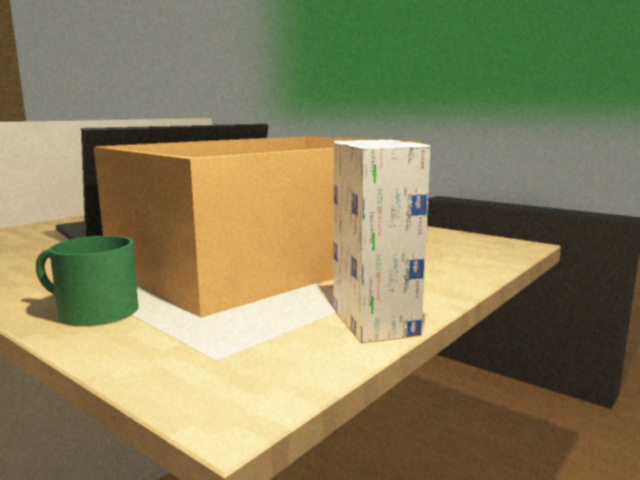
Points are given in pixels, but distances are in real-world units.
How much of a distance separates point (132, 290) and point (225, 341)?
0.453ft

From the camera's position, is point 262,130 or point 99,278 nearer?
point 99,278

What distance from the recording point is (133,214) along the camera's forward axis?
2.128ft

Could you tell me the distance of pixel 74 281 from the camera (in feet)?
1.747

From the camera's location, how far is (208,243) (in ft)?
1.817

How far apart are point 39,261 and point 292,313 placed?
0.289 m

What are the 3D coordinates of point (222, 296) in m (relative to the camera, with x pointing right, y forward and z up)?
(-0.107, 0.578, -0.062)

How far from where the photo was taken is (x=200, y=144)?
2.644 ft

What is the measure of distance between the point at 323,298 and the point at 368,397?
19.1cm

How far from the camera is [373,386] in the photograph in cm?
44.9

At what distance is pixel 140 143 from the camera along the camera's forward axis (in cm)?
80.0

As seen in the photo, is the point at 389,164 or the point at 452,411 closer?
the point at 389,164

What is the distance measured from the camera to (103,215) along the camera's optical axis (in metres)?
0.724

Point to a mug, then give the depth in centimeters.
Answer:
(91, 279), 53.4 centimeters

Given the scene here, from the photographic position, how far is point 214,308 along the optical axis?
22.57 inches

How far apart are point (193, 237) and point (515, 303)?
5.094ft

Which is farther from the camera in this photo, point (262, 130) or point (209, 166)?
point (262, 130)

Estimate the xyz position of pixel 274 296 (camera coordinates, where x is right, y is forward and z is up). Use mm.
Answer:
(-55, 628, -68)
